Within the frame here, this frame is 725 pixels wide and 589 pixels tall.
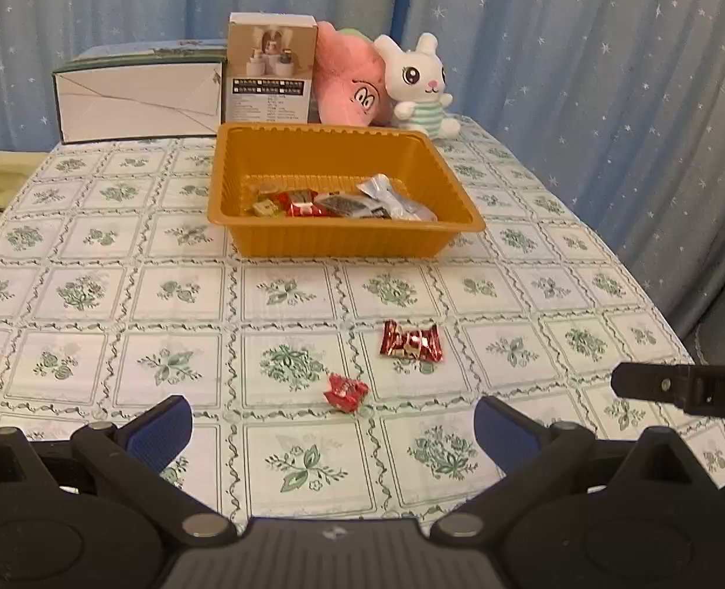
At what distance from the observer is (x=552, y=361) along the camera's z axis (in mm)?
390

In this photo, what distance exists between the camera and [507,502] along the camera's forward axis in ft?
0.218

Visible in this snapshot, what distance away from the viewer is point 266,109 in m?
0.626

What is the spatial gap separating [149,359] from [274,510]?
0.157 m

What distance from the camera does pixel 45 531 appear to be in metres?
0.046

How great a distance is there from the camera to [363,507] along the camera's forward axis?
0.869ft

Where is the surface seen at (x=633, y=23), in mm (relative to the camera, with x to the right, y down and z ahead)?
(617, -598, 694)

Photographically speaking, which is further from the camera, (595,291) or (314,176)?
(314,176)

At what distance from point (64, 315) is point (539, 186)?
67.8 centimetres

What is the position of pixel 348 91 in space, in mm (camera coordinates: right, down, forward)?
(-18, -319, 637)

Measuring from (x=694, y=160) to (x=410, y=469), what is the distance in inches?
47.02

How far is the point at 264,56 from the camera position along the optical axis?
567mm

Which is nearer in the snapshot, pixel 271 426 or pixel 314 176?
pixel 271 426

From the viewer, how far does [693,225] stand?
985 mm

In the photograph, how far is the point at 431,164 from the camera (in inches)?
20.36

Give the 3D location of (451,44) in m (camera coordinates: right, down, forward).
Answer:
(0.188, -0.504, 0.773)

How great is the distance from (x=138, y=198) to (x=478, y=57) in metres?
0.738

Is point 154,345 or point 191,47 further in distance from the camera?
point 191,47

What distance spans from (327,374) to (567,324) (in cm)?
26.7

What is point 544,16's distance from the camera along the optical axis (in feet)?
2.478

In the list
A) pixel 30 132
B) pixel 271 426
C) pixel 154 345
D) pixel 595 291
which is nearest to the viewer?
pixel 271 426

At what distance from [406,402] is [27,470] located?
295 mm

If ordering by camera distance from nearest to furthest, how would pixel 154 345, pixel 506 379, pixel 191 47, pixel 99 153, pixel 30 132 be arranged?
1. pixel 154 345
2. pixel 506 379
3. pixel 99 153
4. pixel 191 47
5. pixel 30 132
